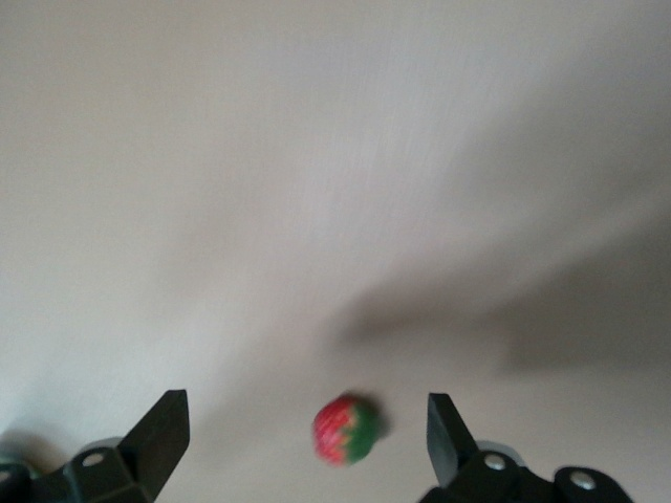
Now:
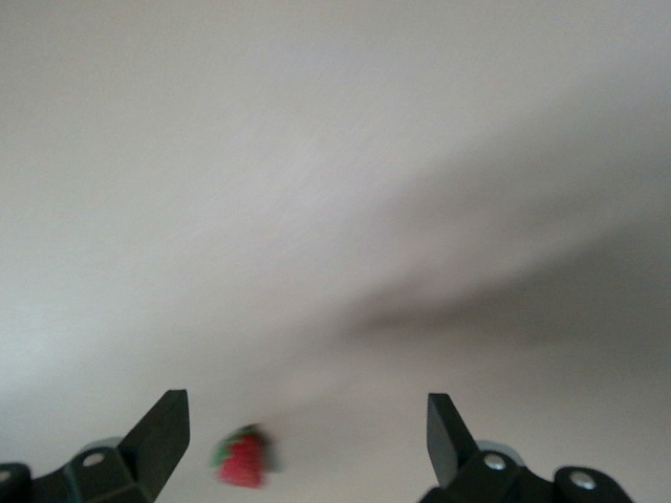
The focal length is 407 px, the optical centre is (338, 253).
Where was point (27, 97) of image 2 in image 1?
[73, 27]
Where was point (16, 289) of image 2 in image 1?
[104, 254]
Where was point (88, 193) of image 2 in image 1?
[149, 117]
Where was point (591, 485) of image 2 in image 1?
on the gripper
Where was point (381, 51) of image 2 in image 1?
out of view
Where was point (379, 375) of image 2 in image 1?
[561, 261]
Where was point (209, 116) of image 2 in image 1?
out of view
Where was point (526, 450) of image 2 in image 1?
out of view
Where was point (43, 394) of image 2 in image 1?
[150, 368]
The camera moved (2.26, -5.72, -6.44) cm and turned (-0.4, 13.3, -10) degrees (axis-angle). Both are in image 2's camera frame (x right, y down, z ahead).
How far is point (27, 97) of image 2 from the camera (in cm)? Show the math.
Same point in image 1: (73, 27)
Lens distortion: small
Without the rotation = (73, 27) rotated by (0.4, -13.3, 10) degrees = (-32, -83)
Shift in y = -83 - 97 = -180 px
Pixels from centre = -83 - 253 = -336 px
Depth = (focal length * move down - pixels from centre * move ahead) / shift = (407 * (-5.72) - (-336) * (-6.44)) / (-180) = (-2328.04 - 2163.84) / (-180) = -4491.88 / (-180) = 25.0 cm
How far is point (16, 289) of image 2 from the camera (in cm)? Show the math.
Same point in image 1: (104, 254)
Lens distortion: small
Without the rotation = (104, 254) rotated by (0.4, -13.3, 10) degrees = (-39, 193)
Shift in y = 193 - 289 = -96 px
Pixels from centre = 193 - 253 = -60 px
Depth = (focal length * move down - pixels from centre * move ahead) / shift = (407 * (-5.72) - (-60) * (-6.44)) / (-96) = (-2328.04 - 386.4) / (-96) = -2714.44 / (-96) = 28.3 cm
